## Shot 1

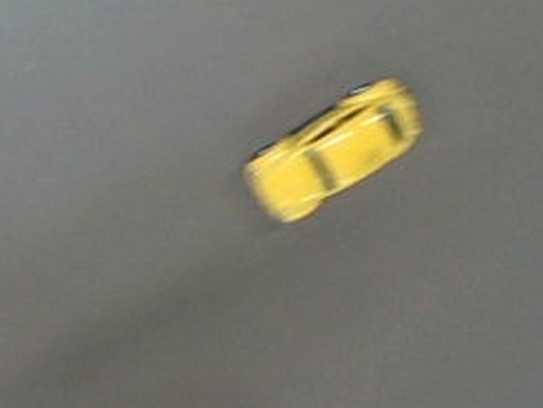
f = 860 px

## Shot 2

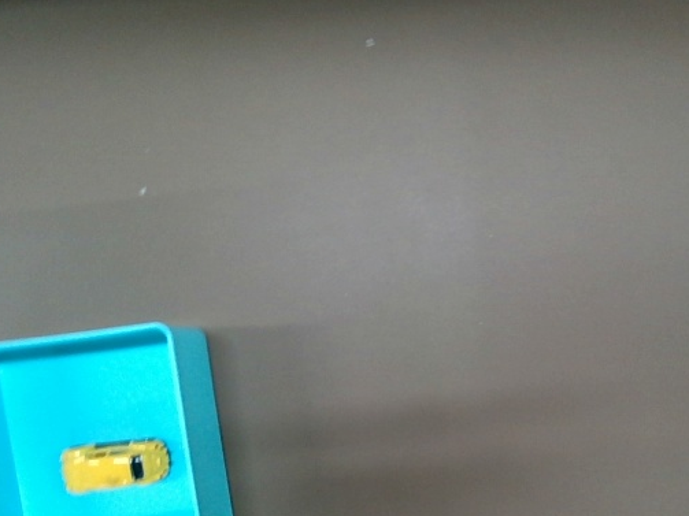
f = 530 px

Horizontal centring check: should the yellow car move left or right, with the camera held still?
right

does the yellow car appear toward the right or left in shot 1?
right

